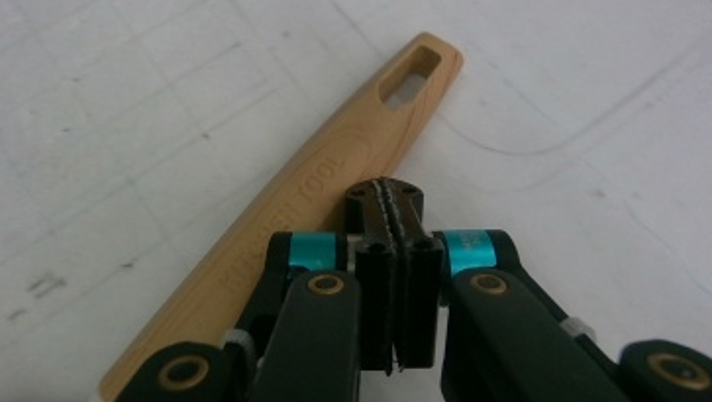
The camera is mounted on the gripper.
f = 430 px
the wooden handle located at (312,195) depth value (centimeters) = 9.2
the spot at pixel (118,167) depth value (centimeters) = 11.4
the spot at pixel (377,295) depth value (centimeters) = 7.6
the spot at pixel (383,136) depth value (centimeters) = 9.5
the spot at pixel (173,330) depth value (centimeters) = 8.0
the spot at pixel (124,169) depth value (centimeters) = 11.4
